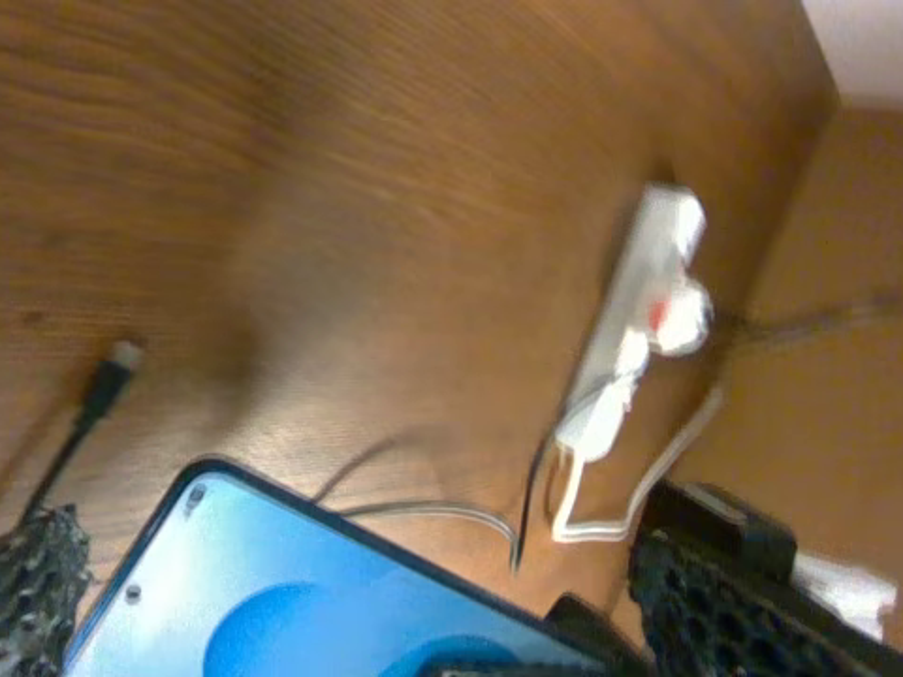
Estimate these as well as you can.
tool tip to the phone at (260, 589) ... 7.2cm.
